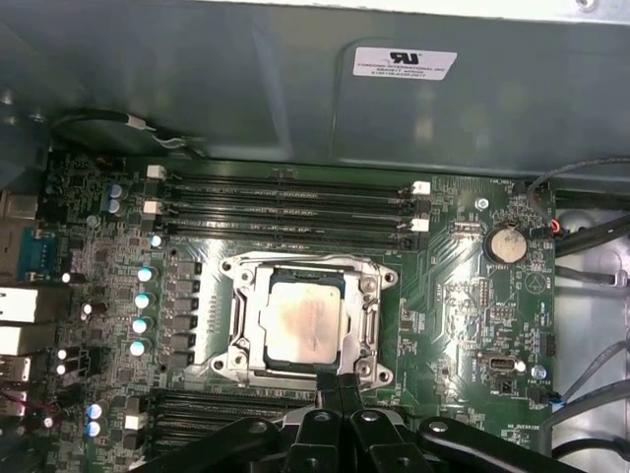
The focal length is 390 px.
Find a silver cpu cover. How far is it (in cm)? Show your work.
Position in the image: (305, 309)
Endpoints: (231, 318), (378, 324)
Size in the image = sqrt((378 - 231)^2 + (324 - 318)^2) = 147 px
True size ≈ 8.2 cm
Depth = focal length * true size / size in the image = 390 * 8.2 / 147 = 21.8 cm
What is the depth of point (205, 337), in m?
0.223
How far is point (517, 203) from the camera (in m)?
0.229
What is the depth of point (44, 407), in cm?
20.0
